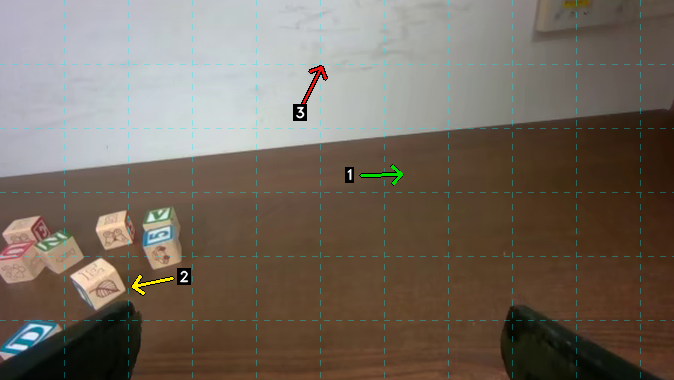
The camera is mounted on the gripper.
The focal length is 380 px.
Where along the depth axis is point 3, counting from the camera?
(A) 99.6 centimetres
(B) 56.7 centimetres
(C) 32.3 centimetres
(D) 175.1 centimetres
B
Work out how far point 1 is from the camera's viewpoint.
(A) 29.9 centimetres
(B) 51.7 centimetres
B
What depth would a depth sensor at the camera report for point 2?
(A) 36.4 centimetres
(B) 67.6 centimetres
A
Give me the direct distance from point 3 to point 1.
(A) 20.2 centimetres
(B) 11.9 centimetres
A
